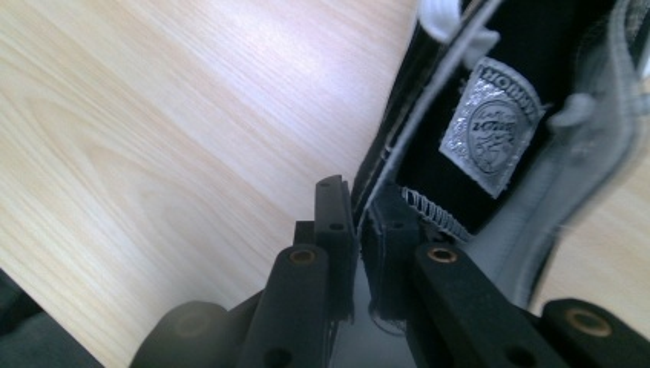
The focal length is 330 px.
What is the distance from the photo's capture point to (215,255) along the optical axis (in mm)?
157

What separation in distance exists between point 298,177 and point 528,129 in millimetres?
100

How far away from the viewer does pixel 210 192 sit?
0.160 metres

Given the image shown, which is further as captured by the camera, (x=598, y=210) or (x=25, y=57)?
(x=25, y=57)

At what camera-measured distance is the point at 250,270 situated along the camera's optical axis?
0.156 metres

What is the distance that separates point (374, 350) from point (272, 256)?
6.0 cm

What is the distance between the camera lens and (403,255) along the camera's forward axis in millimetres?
79

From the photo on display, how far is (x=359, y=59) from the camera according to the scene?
0.526 ft

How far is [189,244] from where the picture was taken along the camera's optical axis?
0.158 metres

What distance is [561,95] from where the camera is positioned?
0.138m

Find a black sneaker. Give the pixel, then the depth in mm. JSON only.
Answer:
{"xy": [492, 129], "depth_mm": 133}

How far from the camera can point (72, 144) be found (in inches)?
6.50

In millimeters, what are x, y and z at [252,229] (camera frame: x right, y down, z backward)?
(-34, 22, -157)

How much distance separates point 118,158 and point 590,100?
0.688 ft

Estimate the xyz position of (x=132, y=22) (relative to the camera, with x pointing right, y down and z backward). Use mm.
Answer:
(-98, -82, -169)

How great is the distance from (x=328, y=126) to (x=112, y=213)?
11.3 cm

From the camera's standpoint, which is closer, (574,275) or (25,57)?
(574,275)
